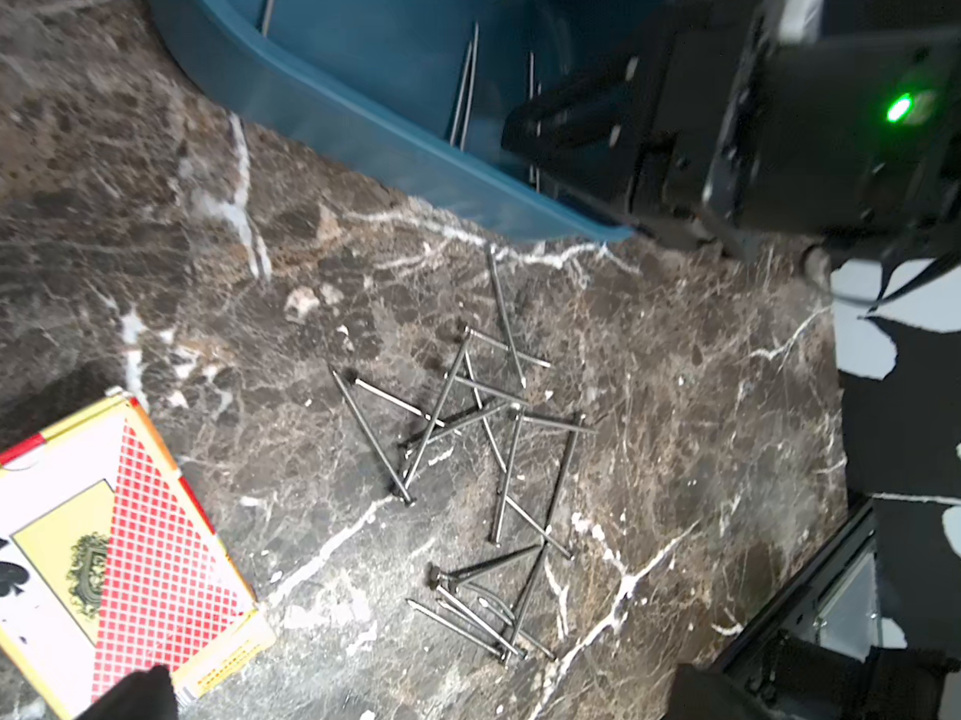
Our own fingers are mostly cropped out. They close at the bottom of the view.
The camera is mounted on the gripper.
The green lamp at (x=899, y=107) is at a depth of 15 cm.
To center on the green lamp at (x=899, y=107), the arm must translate right.
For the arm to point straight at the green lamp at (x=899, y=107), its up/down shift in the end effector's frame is 9 cm up.
